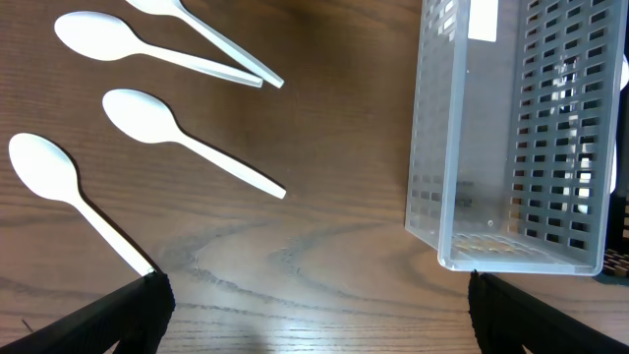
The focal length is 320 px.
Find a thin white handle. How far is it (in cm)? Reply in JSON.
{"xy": [226, 162], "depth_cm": 27.5}
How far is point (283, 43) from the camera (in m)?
0.280
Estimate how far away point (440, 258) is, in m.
0.215
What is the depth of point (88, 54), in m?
0.256
